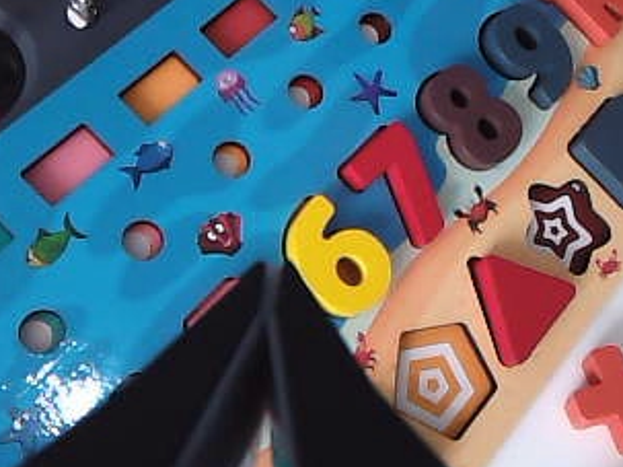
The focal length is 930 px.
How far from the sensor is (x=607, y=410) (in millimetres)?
370

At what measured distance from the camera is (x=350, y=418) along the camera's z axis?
7.9cm

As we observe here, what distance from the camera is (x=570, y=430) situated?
0.37 metres

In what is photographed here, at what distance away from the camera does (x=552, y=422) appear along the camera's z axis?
373 millimetres

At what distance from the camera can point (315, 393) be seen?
8.3 centimetres

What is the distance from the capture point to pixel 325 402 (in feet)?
0.27

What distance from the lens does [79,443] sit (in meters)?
0.07

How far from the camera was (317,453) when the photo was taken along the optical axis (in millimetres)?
74

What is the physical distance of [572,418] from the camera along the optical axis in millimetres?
373
